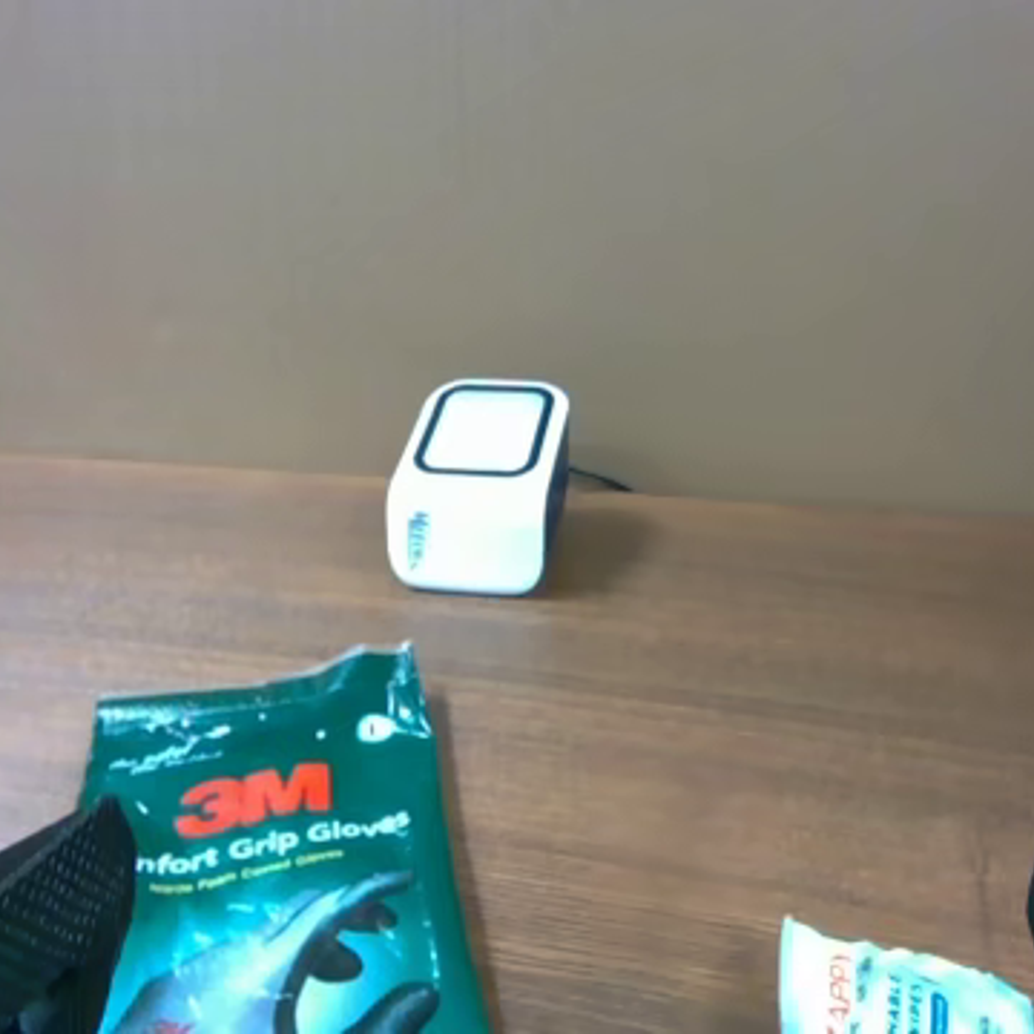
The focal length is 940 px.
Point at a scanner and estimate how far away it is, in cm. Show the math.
Position in the image: (483, 486)
Opposite edges: (390, 481), (563, 490)
Apparent size = √((563 - 390)² + (490 - 481)²) = 173 px
Real size ≈ 9.5 cm
Distance = focal length · real size / apparent size = 940 · 9.5 / 173 = 51.6 cm
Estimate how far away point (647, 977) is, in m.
0.30
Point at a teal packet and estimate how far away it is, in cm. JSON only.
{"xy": [282, 851], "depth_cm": 32.4}
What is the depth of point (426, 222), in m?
0.59
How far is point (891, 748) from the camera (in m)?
0.40
